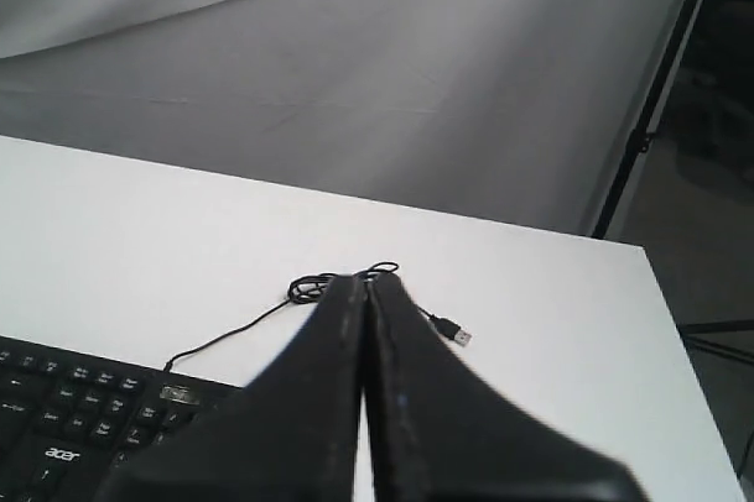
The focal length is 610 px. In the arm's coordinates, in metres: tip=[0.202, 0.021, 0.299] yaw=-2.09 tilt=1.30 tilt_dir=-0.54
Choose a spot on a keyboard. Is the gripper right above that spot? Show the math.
Keyboard: at (53, 416)
Where the gripper would land: below the image
Gap right in the image ≈ -0.176 m
Gap up in the image ≈ 0.171 m
Image right, in the arm's axes = (cos(yaw), sin(yaw)) = (cos(-2.09), sin(-2.09)) = (-0.496, -0.868)
Image up, in the arm's axes = (-sin(yaw), cos(yaw)) = (0.868, -0.496)
Move = gap right × image right + gap up × image up = -0.176 × (-0.496, -0.868) + 0.171 × (0.868, -0.496) = (0.236, 0.068) m
Goal = tip + move = (0.202, 0.021) + (0.236, 0.068) = (0.438, 0.089) m
Length of the move = √(0.236² + 0.068²) = 0.246 m
Lined up (within 0.02 m)? 0.246 ≥ 0.02, so no
